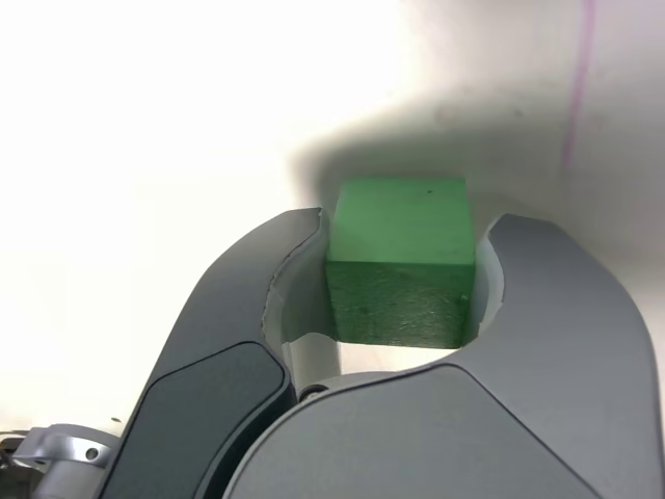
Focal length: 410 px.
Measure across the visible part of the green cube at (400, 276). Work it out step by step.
Real span ≈ 5.2 cm
Edge pixels: (400, 178), (400, 345)
Span in pixels = 345 - 178 = 167 px
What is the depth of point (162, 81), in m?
0.131
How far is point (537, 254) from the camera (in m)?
0.082
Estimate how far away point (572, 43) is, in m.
0.105
